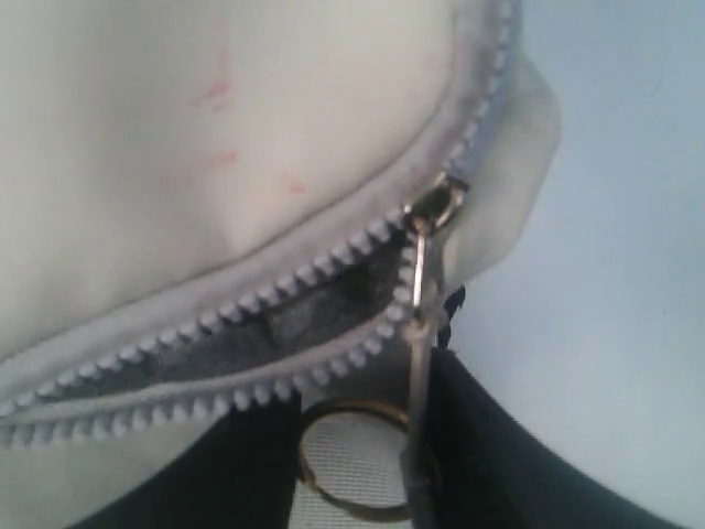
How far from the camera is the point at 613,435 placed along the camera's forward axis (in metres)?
0.223

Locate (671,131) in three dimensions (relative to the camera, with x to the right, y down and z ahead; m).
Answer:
(0.165, -0.056, 0.282)

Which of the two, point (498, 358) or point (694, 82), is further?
point (694, 82)

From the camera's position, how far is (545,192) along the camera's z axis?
0.771 ft

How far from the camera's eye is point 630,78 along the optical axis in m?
0.277

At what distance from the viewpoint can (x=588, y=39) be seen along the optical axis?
0.270 metres

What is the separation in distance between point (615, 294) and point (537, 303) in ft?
0.149

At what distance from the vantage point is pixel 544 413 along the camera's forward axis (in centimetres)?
21.1

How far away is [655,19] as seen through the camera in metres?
0.298

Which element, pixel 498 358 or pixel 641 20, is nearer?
pixel 498 358

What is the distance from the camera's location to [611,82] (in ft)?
0.887

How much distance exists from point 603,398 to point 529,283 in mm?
57

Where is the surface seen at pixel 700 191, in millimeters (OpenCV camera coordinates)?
(180, -25, 282)

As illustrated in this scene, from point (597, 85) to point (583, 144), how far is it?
0.118 feet

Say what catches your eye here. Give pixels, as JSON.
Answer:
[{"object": "slider", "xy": [437, 203]}]

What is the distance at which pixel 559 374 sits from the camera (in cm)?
21.8

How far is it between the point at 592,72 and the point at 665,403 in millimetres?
157
